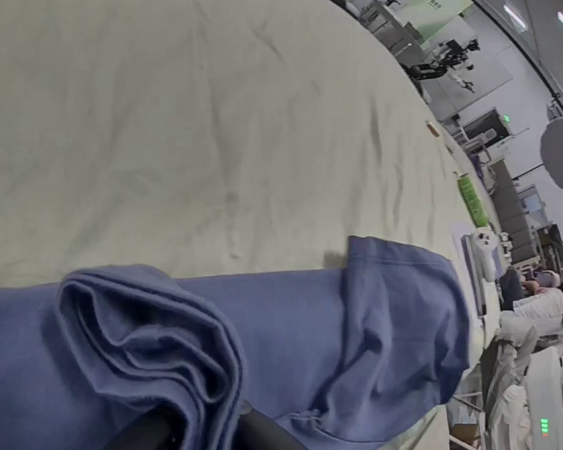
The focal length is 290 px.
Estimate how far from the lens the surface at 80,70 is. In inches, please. 5.5 in.
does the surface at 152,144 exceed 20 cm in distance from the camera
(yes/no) No.
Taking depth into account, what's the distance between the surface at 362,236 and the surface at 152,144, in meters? 0.201 m.
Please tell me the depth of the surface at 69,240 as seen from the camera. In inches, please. 4.2 in.
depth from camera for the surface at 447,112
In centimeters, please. 423.5 cm.
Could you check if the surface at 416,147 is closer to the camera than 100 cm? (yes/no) Yes.
